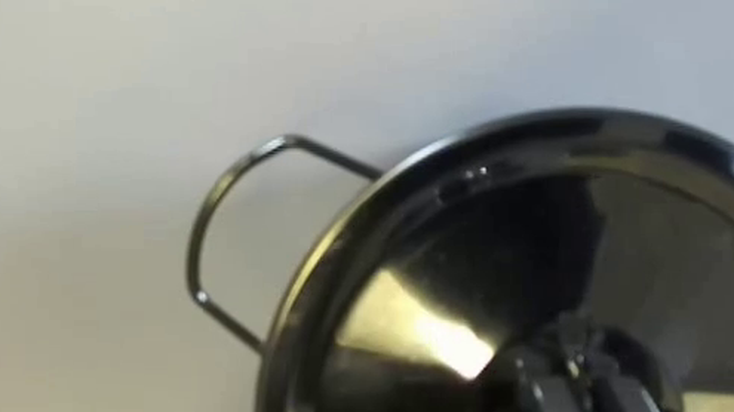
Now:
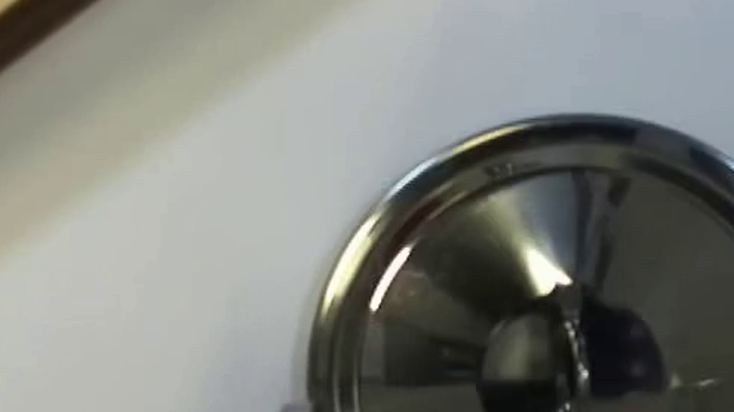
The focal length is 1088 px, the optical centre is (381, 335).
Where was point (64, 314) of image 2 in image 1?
out of view
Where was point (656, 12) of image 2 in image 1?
out of view
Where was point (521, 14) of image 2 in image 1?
out of view
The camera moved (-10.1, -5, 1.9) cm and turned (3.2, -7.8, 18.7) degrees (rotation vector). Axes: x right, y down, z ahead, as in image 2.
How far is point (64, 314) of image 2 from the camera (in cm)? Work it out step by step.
In image 1: out of view, so can't triangulate
Estimated depth ≈ 21.0 cm
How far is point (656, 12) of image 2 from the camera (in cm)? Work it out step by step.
In image 1: out of view, so can't triangulate
Estimated depth ≈ 19.7 cm
